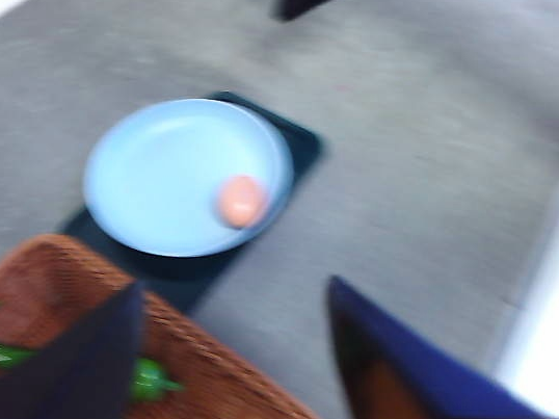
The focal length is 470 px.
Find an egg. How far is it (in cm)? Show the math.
Pixel: (241, 203)
Edge pixels: (223, 184), (259, 219)
Apparent size = √((259 − 223)² + (219 − 184)²) = 50 px
Real size ≈ 5.0 cm
Depth = focal length × real size / apparent size = 470 × 5.0 / 50 = 47.0 cm
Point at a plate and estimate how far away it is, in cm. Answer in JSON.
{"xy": [158, 168], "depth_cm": 51.6}
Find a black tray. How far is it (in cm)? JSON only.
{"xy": [179, 280], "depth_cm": 43.5}
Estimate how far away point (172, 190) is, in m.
0.497
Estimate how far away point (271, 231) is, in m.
0.463
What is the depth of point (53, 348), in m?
0.088
